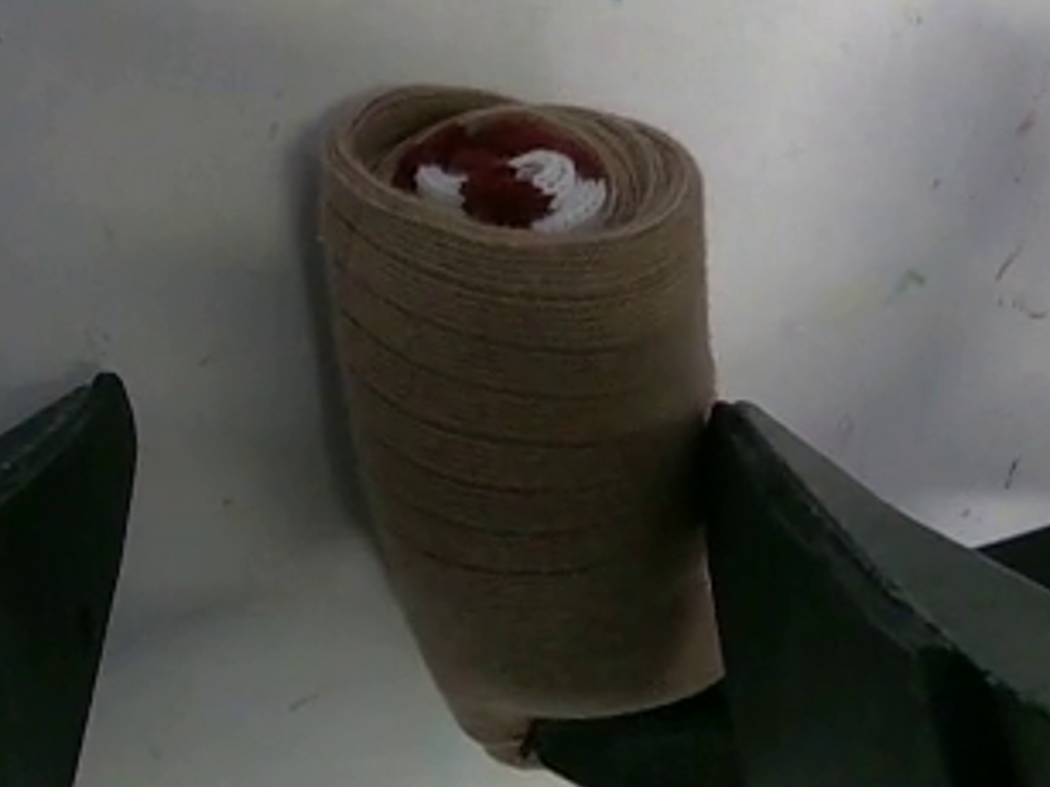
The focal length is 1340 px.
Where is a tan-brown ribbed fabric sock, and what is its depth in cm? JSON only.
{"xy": [525, 374], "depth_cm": 13.9}
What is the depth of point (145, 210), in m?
0.150
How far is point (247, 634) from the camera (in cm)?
17.5
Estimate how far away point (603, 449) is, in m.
0.143
